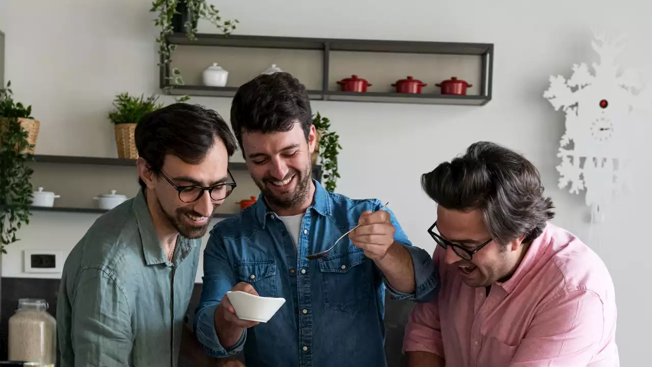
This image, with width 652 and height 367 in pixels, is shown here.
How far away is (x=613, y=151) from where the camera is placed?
11.4 feet

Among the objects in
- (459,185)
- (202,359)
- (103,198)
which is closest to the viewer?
(459,185)

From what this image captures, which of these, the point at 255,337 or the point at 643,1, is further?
the point at 643,1

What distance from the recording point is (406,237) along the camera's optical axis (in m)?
1.76

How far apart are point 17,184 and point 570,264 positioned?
2.96 metres

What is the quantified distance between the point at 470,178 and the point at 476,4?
2.38m

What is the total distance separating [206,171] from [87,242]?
12.8 inches

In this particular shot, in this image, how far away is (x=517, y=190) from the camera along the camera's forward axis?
1.47 metres

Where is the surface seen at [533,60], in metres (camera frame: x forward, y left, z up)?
(3.54, -1.22, 0.72)

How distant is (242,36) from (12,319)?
1.92 meters

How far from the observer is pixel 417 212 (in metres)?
3.56

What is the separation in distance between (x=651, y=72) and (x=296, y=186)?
2.78 metres

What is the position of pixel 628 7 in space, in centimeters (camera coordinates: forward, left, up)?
(353, -177, 103)

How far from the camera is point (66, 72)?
3.53 meters

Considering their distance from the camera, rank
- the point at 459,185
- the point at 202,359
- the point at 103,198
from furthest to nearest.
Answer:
1. the point at 103,198
2. the point at 202,359
3. the point at 459,185

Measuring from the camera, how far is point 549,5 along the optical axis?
11.5ft

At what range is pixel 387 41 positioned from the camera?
3316 mm

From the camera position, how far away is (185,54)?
3484 mm

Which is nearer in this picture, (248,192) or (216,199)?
(216,199)

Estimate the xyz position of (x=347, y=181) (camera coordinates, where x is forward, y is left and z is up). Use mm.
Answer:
(3559, -128, 11)

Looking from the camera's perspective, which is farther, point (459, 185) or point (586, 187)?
point (586, 187)

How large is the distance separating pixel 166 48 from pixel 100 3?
52 cm

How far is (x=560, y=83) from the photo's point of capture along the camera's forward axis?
345 centimetres
